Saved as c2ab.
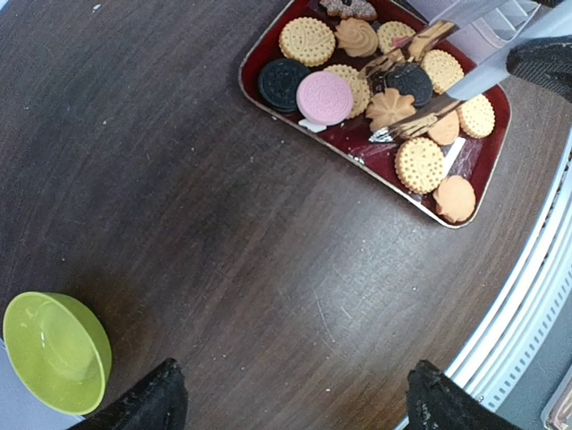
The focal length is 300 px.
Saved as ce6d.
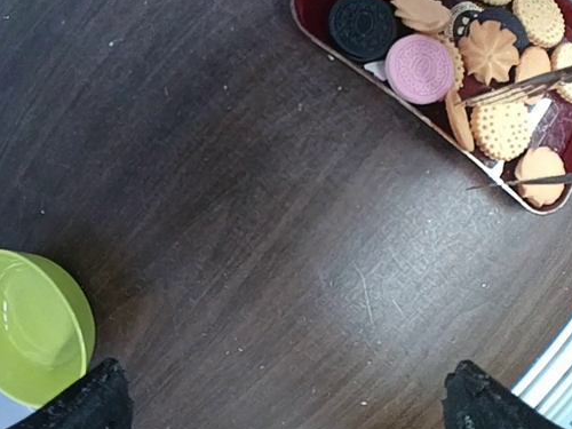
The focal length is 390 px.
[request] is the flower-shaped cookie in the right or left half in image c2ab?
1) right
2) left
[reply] 1
